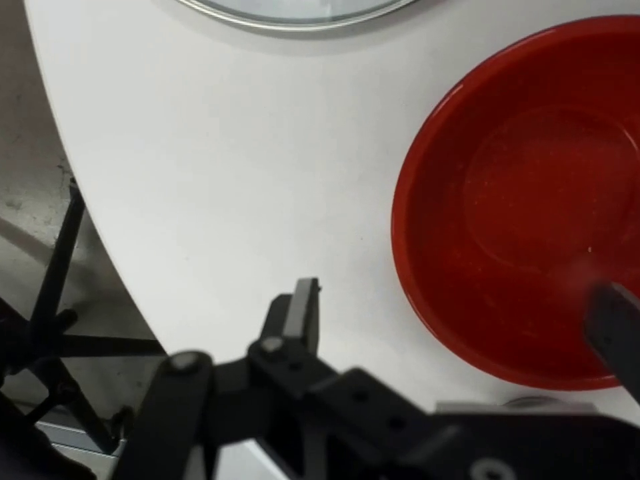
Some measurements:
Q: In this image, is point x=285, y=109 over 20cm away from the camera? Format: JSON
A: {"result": true}
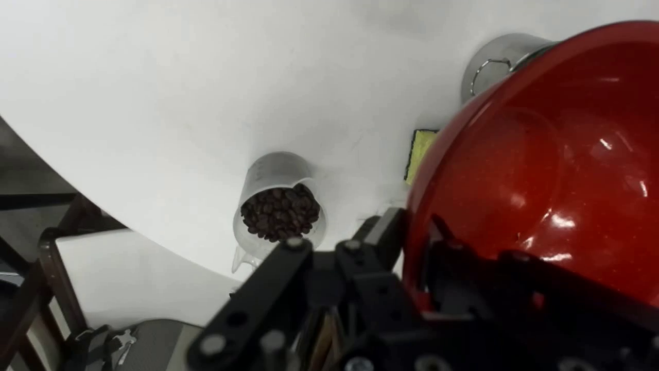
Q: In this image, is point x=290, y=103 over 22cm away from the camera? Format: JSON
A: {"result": true}
